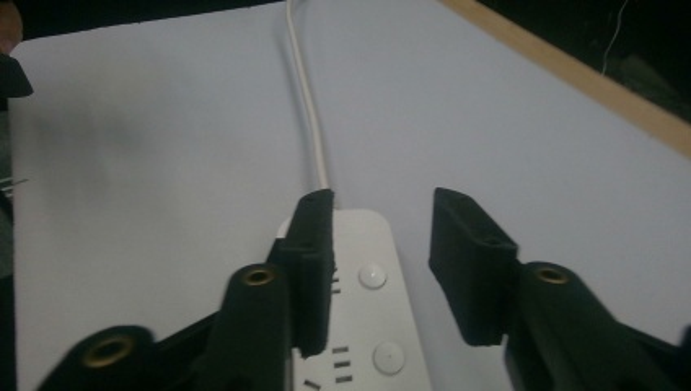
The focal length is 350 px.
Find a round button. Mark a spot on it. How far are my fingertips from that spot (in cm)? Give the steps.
Where the fingertips would meet: pixel (372, 222), depth ~ 11.2 cm
Round button: pixel (390, 355), depth ~ 16.4 cm
Forward = object depth - fingertip depth = 16.4 - 11.2 = 5.2 cm
Right of the fingertips ~ 1.2 cm
Down from the fingertips ~ 6.6 cm
Distance = sqrt(forward**2 + right**2 + down**2) = sqrt(5.2**2 + 1.2**2 + 6.6**2) = 8.5 cm
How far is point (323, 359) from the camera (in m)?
0.163
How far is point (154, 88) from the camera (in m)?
0.330
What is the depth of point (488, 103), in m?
0.353
